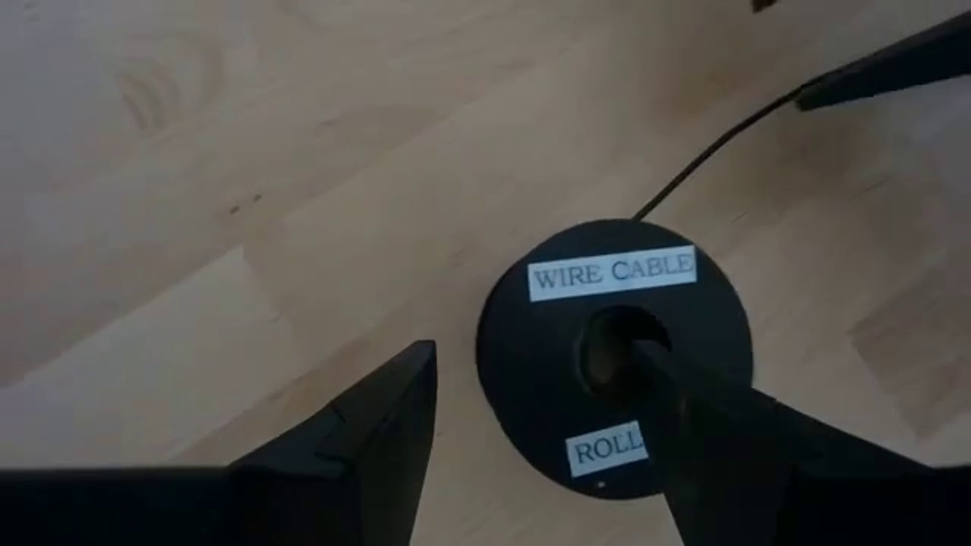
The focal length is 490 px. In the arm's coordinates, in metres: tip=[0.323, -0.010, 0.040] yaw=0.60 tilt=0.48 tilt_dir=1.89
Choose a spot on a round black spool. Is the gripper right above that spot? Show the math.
Round black spool: pixel (548, 385)
Where the gripper would land: (527, 361)
Offset right in the picture ~ 0.005 m
Offset up in the picture ~ -0.006 m
Picture right, in the arm's axes = (cos(yaw), sin(yaw)) = (cos(0.60), sin(0.60)) = (0.825, 0.565)
Picture up, in the arm's axes = (-sin(yaw), cos(yaw)) = (-0.565, 0.825)
Move = offset right * picture right + offset up * picture up = 0.005 * (0.825, 0.565) + (-0.006) * (-0.565, 0.825) = (0.008, -0.002) m
Target = tip + move = (0.323, -0.010) + (0.008, -0.002) = (0.331, -0.012) m
Length of the move = sqrt(0.008**2 + (-0.002)**2) = 0.008 m
Lined up (within 0.02 m)? 0.008 < 0.02, so yes
